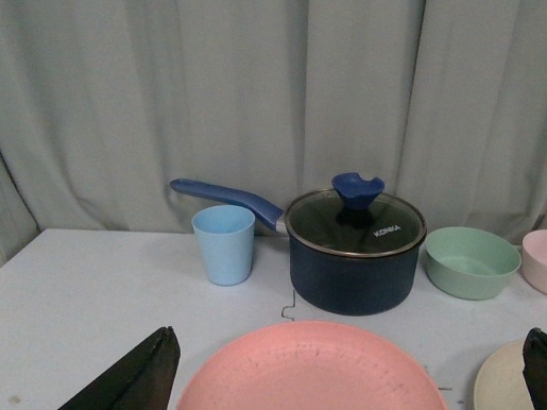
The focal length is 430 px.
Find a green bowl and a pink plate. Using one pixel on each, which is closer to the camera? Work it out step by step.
Green bowl: pixel (472, 262), depth: about 59.3 cm
Pink plate: pixel (305, 405), depth: about 38.6 cm
Depths: 38.6 < 59.3
Answer: pink plate
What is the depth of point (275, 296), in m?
0.532
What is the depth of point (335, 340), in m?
0.439
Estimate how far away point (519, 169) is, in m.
0.572
